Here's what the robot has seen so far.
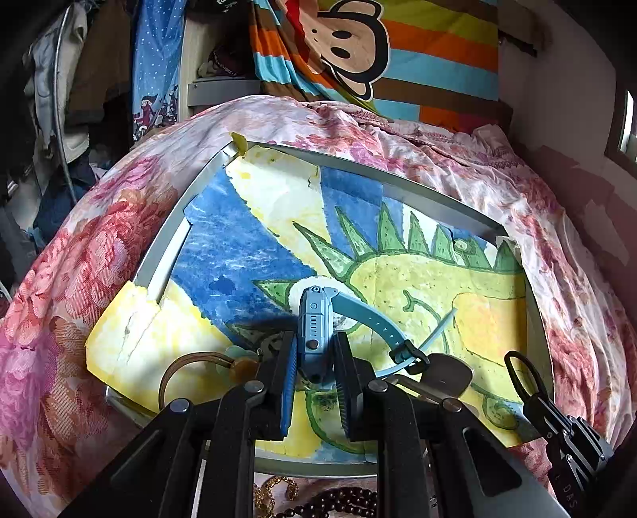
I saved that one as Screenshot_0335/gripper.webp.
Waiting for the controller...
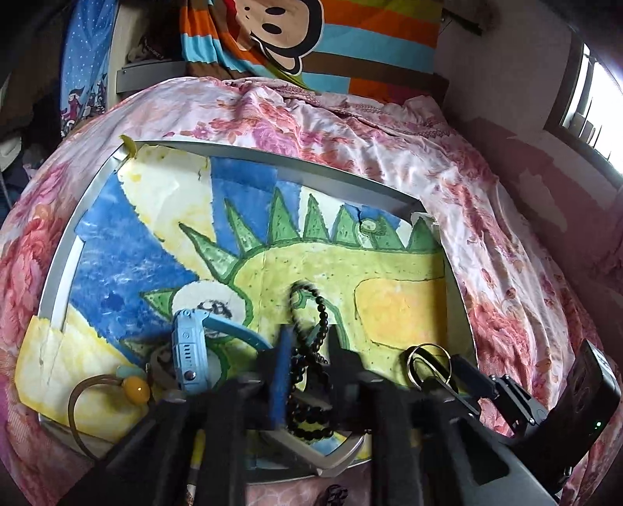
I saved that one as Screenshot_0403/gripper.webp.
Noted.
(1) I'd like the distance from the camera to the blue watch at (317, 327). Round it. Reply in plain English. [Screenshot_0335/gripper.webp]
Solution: It's 11 cm away.
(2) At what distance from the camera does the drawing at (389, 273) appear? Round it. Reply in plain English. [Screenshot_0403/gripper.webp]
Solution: Approximately 23 cm.
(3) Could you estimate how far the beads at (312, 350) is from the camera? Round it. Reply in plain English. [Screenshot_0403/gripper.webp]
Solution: Its depth is about 13 cm.
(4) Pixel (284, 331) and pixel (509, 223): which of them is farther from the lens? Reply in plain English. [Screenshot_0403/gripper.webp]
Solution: Pixel (509, 223).
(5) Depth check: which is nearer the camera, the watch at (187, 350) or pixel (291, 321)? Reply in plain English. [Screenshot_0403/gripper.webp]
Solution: Closer: the watch at (187, 350)
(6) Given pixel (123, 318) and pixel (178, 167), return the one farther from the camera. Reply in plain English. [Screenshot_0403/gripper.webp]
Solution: Probably pixel (178, 167).
